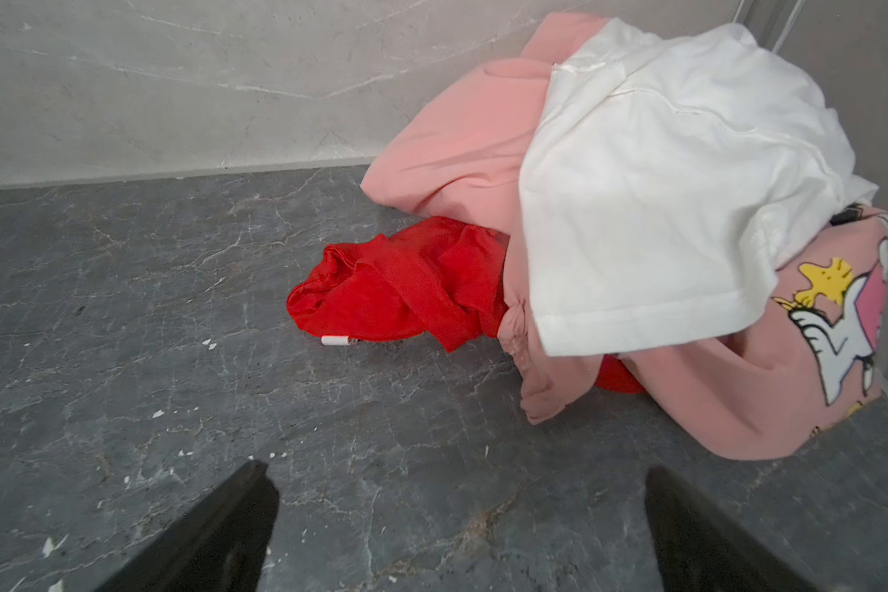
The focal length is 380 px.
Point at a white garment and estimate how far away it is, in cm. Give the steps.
Pixel: (688, 169)
Edge pixels: (520, 195), (853, 163)
Size in the image = sqrt((853 - 520)^2 + (195 - 163)^2) = 335 px
Actual size: about 20.3 cm
Depth = focal length * actual size / size in the image = 380 * 20.3 / 335 = 23.0 cm
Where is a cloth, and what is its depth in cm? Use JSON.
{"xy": [397, 286], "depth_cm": 26.5}
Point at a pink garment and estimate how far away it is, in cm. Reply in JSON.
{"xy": [446, 169], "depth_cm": 29.7}
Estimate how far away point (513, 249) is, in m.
0.261
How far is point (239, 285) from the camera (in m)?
0.331
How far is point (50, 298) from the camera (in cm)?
33.3
